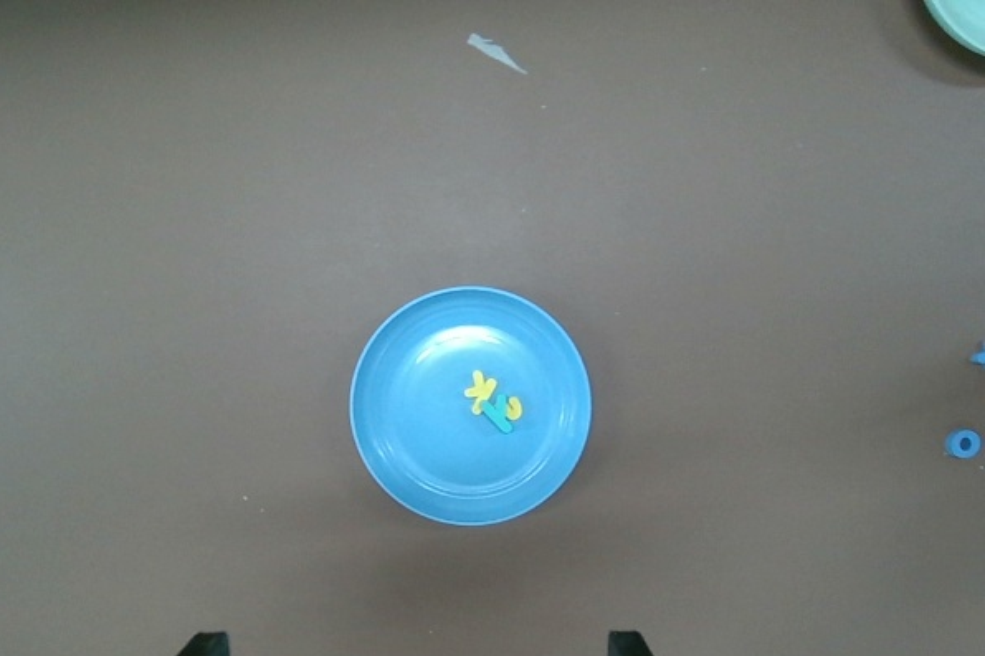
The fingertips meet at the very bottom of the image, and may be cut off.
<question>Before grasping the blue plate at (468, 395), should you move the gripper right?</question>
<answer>Yes</answer>
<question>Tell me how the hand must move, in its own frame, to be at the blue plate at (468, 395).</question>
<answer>Right 1.6 cm, up 3.6 cm and forward 38.1 cm</answer>
